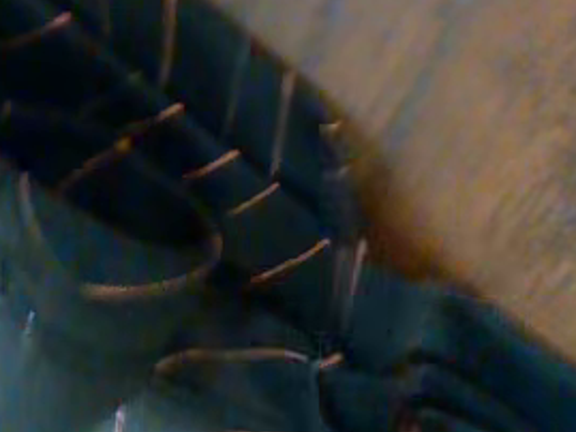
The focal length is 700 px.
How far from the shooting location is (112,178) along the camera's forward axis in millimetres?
89

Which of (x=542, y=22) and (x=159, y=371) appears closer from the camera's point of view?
(x=542, y=22)

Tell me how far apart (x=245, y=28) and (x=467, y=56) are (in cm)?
2.6

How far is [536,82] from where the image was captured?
7.5cm

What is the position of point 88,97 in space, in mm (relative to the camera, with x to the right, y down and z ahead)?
(-24, -14, 90)

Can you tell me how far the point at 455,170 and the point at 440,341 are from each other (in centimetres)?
2.1

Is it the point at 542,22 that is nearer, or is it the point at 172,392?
the point at 542,22

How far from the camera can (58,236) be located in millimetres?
78

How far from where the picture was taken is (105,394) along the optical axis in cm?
8.8

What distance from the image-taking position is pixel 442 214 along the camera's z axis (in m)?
0.08

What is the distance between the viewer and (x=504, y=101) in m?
0.08

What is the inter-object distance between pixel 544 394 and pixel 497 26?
4.3 centimetres

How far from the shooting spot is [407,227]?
84 millimetres

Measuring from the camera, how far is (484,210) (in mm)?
81

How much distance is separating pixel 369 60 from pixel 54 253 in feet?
0.13

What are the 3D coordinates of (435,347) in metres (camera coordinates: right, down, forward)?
(0.018, 0.016, 0.083)

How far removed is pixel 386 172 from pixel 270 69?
18 mm

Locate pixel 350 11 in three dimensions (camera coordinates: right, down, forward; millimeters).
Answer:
(7, -23, 81)

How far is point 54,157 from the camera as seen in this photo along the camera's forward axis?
0.09 metres
